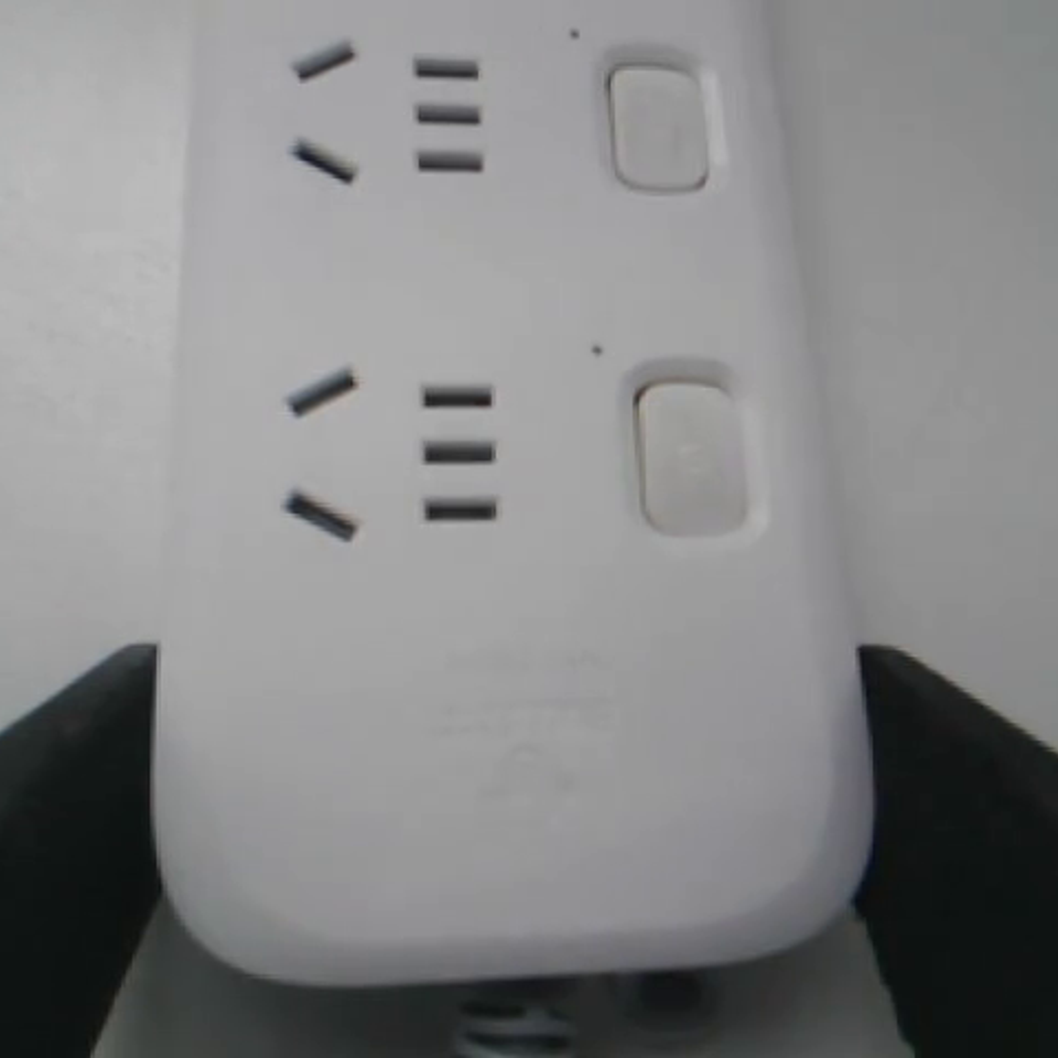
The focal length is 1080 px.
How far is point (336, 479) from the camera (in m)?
0.108
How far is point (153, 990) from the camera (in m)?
0.119
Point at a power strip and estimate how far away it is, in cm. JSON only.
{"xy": [512, 710], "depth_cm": 10.2}
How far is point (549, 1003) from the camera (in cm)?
11.0
